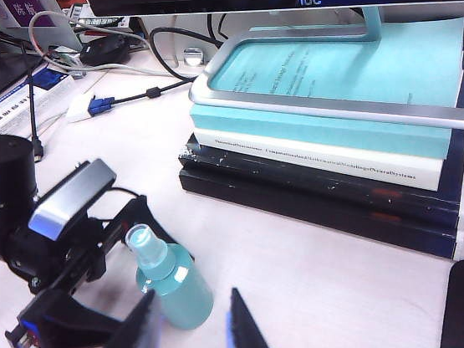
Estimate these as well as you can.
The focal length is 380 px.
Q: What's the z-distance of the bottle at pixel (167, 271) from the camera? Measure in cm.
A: 30.4
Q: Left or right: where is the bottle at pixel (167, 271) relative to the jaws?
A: left
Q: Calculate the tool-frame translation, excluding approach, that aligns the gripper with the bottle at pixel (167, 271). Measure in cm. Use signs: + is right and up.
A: -4.6, -16.1
